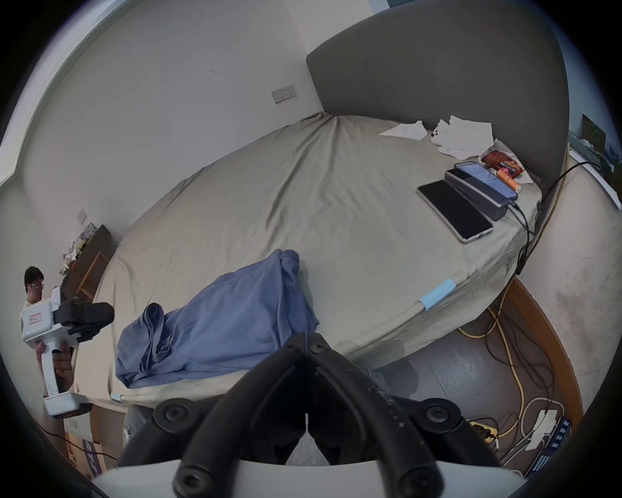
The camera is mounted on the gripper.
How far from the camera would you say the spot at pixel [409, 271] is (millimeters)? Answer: approx. 230 millimeters
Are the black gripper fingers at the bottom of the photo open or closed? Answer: Closed, with tips together
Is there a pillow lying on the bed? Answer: No, there is no pillow on the bed.
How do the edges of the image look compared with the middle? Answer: Darker and curved, like a fisheye view
